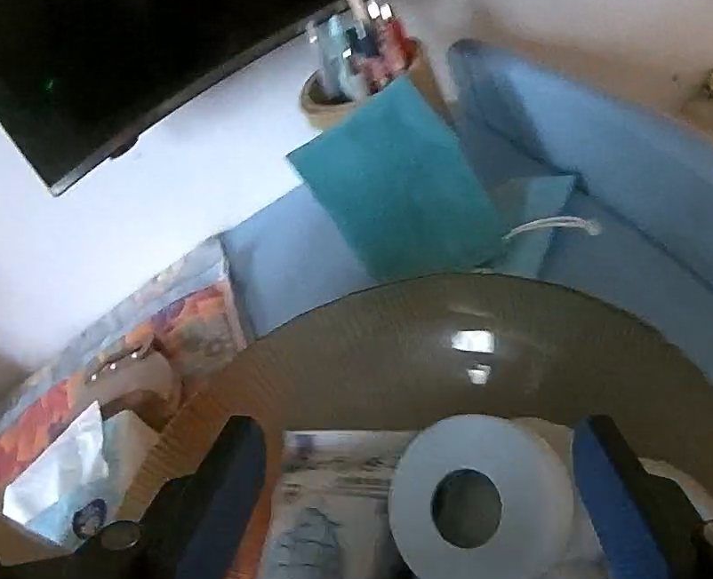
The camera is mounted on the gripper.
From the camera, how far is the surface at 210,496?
3.4 inches.
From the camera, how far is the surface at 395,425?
10.8 inches.
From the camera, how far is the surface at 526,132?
16.8 inches.
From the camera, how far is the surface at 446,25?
19.8 inches.
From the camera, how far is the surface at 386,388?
11.1 inches.
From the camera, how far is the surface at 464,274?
10.5 inches.
